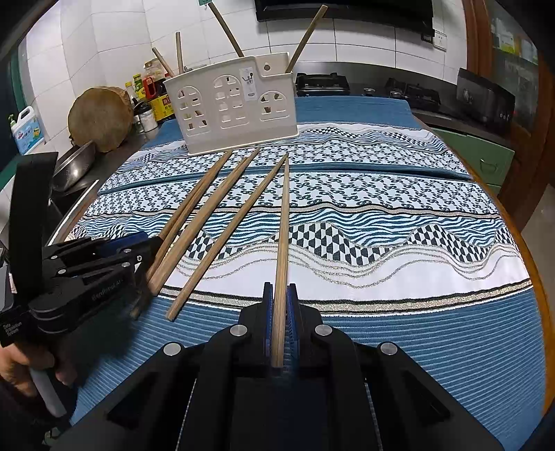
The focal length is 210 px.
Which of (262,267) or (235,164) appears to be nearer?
(262,267)

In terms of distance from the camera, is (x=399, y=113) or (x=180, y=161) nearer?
(x=180, y=161)

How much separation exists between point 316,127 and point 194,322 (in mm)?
348

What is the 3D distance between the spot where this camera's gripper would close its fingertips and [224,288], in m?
0.051

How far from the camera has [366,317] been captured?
128 millimetres

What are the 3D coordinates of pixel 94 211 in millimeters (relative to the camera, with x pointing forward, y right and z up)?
(284, -334, 46)

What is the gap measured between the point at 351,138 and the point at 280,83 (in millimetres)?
136

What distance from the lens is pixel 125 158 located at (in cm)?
49.2

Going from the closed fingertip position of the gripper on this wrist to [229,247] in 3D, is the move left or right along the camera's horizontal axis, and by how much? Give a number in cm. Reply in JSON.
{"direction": "left", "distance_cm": 4.2}

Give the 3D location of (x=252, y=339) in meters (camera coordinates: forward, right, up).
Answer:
(0.075, -0.009, -0.040)

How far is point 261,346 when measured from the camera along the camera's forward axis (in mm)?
71

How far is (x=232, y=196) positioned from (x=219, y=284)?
108mm

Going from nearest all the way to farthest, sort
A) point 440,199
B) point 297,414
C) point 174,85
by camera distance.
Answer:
point 297,414 → point 440,199 → point 174,85

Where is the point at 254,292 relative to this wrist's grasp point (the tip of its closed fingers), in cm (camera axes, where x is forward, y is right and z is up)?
(2.5, -1.8, -0.5)

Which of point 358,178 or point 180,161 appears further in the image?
point 180,161

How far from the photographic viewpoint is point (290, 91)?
260 mm

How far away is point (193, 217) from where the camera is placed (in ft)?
0.725

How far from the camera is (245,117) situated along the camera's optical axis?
0.282 metres

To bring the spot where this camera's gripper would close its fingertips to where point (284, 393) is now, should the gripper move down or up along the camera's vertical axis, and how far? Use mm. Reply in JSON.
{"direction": "down", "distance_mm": 58}

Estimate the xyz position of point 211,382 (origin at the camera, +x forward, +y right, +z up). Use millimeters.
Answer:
(50, -19, -43)

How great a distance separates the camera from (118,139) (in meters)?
0.601

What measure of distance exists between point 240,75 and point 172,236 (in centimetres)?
23.1

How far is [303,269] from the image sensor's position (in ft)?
0.529

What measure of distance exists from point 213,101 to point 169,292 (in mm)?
263

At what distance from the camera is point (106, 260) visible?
0.121 meters

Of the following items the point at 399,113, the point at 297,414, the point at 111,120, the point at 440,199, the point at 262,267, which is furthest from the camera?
the point at 111,120

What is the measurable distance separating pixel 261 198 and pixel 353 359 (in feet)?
0.611
